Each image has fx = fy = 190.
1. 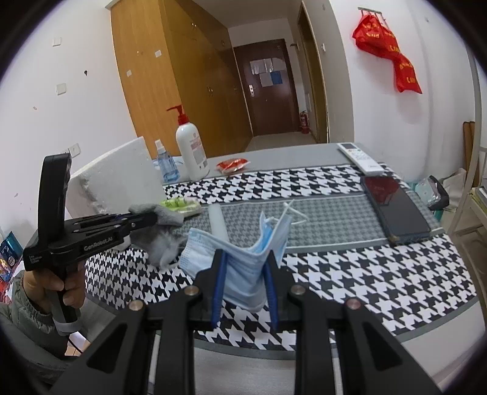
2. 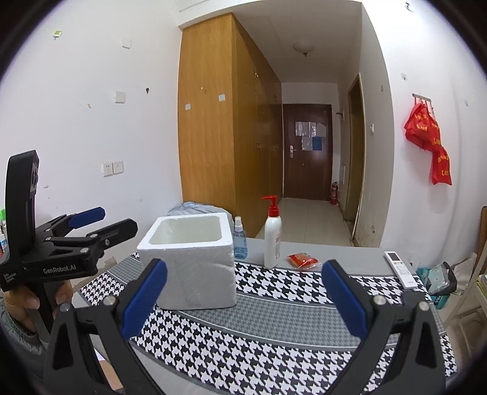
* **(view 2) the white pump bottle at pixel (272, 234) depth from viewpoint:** 46.8 centimeters
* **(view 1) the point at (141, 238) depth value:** 22.9 centimeters
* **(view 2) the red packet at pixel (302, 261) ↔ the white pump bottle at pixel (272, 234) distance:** 12.3 centimeters
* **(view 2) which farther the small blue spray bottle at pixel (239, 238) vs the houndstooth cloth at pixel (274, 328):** the small blue spray bottle
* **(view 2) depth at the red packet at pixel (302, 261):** 48.3 centimeters
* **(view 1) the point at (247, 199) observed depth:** 33.7 centimeters
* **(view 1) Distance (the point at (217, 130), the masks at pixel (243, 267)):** 212.7 centimeters
